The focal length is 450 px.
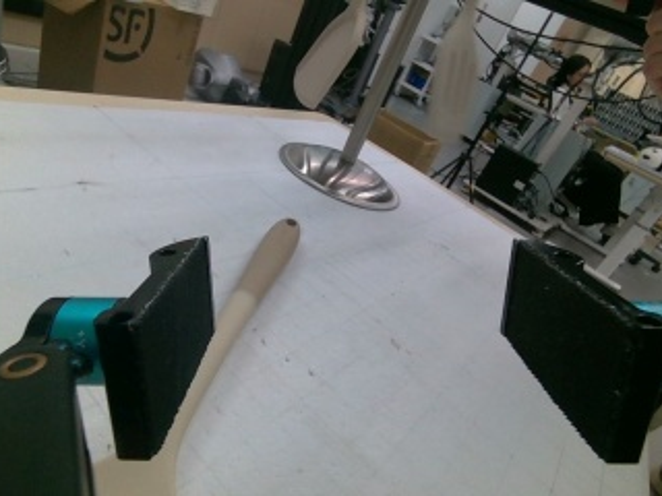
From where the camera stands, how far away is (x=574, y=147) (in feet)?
10.754

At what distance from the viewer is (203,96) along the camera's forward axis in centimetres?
238.7

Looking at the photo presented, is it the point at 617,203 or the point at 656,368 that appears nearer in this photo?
the point at 656,368

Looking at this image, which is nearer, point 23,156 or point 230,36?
point 23,156

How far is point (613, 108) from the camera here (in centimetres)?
344.6

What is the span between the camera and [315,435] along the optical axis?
0.679ft

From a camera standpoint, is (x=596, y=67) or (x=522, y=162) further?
(x=596, y=67)

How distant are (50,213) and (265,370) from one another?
0.518ft

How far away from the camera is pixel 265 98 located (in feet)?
9.412

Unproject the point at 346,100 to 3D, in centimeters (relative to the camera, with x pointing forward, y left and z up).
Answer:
(356.7, -12.0, 117.3)

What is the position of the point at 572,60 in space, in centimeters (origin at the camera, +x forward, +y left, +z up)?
(341.4, -181.1, 140.9)

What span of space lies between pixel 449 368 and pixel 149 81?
185.7cm

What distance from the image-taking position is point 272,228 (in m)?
0.332

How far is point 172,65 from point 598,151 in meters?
2.999

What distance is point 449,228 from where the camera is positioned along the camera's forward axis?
527 millimetres

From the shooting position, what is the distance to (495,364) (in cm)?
32.1

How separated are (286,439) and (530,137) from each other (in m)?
3.733
